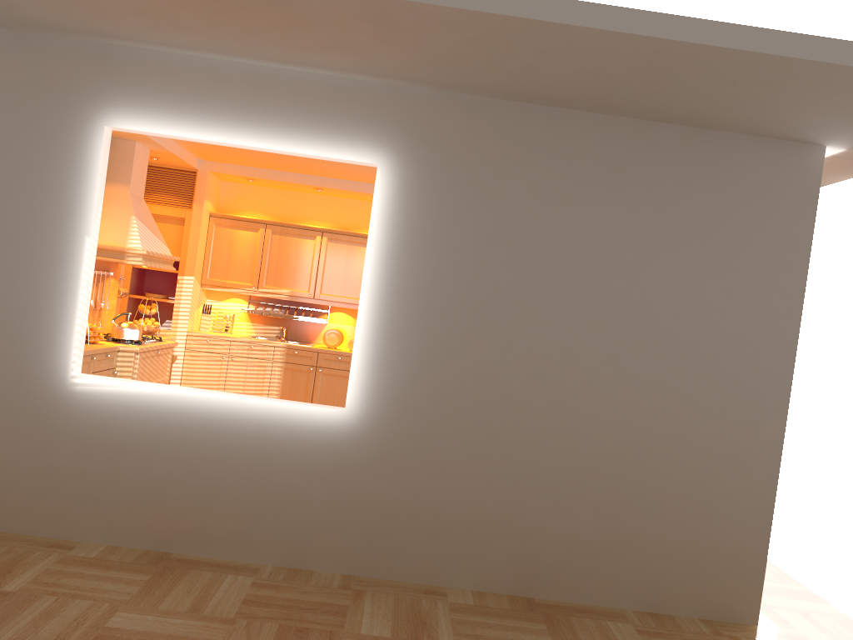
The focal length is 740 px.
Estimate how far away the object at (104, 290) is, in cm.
658.9
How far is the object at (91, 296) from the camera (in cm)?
633.5
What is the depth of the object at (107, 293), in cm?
669.5
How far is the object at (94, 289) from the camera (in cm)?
639.3
